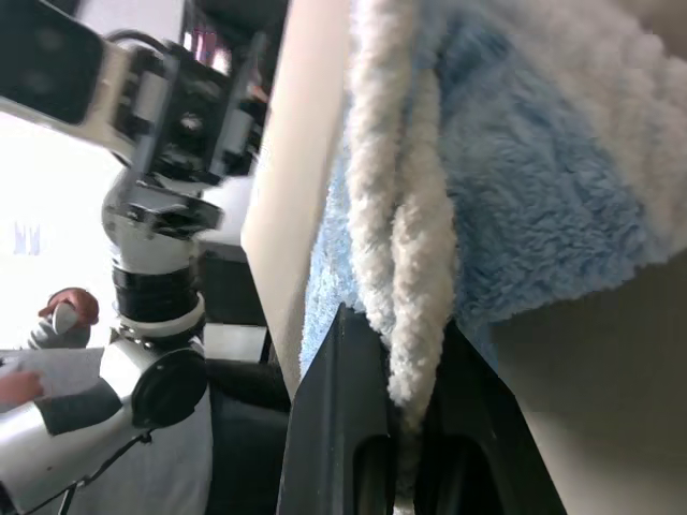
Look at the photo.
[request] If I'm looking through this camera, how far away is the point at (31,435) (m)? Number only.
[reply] 0.291
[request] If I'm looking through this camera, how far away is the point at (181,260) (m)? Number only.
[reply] 0.309
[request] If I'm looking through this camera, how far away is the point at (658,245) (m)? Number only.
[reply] 0.064
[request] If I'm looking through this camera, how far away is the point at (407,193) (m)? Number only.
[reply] 0.061
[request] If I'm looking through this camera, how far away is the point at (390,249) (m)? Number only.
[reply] 0.063
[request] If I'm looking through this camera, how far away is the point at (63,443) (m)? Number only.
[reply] 0.297
